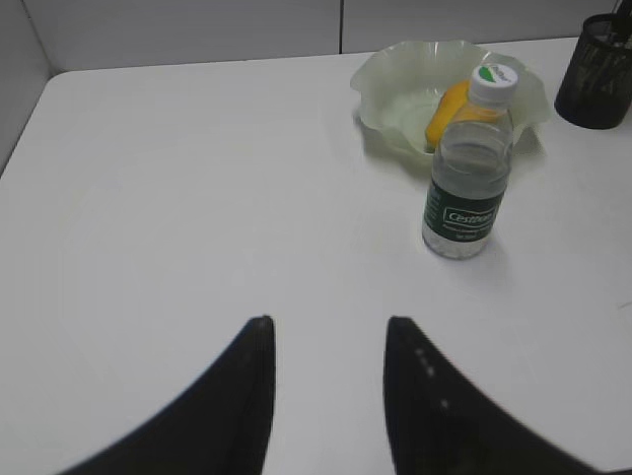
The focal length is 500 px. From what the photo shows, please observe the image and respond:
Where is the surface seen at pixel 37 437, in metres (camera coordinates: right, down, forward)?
(-0.192, 0.138, 0.352)

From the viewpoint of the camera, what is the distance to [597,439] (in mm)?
346

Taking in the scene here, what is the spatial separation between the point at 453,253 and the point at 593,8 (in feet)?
1.63

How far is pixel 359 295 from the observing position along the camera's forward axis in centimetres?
42.5

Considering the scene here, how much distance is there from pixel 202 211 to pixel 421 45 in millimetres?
337

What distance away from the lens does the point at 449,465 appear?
6.7 centimetres

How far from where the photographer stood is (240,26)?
65.2 cm

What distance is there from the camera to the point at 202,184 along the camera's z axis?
1.706ft

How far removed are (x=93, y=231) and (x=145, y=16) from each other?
31.3cm

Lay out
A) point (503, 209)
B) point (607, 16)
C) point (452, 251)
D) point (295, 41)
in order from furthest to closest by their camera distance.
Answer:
point (295, 41)
point (607, 16)
point (503, 209)
point (452, 251)

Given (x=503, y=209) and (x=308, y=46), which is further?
(x=308, y=46)

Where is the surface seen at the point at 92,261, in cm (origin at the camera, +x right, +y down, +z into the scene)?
(-20.1, 2.1, 45.4)

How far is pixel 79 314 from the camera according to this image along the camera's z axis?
41.8 centimetres

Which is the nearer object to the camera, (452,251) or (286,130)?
(452,251)

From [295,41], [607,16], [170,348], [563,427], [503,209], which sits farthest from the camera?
[295,41]

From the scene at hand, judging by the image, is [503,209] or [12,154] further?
[12,154]

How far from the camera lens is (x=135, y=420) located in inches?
14.13

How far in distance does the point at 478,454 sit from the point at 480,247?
398mm

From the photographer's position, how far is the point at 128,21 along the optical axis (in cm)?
63.0

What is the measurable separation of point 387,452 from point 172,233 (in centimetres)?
27.0

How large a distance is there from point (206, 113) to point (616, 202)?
45.8 cm

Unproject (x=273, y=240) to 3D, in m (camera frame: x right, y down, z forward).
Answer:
(-0.040, 0.002, 0.468)

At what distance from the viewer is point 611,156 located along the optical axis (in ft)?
1.77
